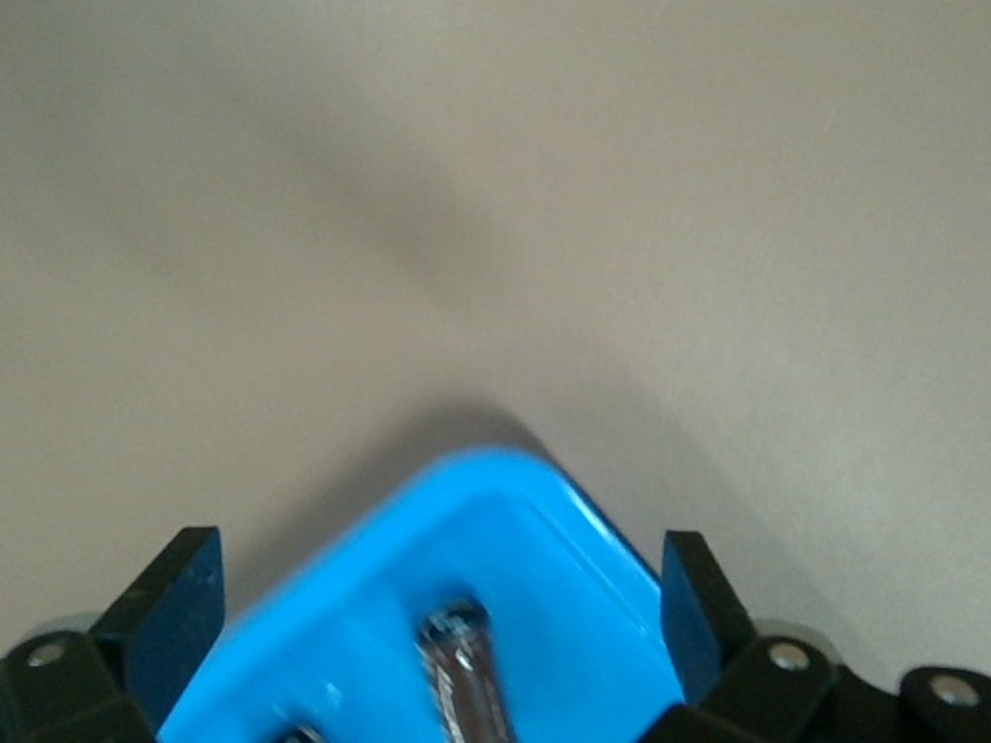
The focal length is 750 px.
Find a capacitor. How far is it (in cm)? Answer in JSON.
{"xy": [466, 678], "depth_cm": 27.2}
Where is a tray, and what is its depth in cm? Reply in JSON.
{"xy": [551, 563], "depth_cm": 29.0}
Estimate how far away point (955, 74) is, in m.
0.262
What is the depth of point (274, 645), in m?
0.271
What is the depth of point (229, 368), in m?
0.288
